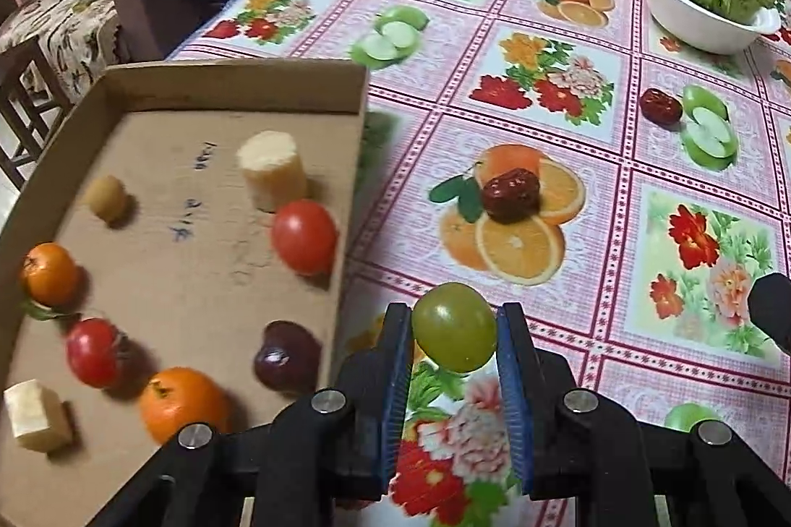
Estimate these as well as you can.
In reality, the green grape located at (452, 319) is 0.9in wide.
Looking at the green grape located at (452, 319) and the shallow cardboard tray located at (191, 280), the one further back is the shallow cardboard tray.
